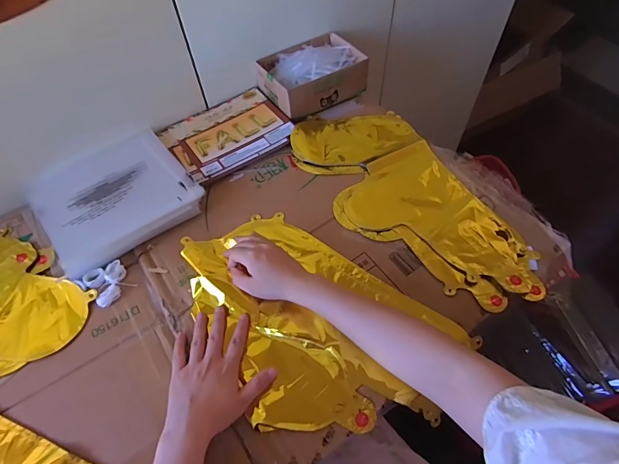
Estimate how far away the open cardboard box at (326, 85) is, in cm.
71.9
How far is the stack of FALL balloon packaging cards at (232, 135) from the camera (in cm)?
67.7
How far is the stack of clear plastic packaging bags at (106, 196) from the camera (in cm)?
58.7
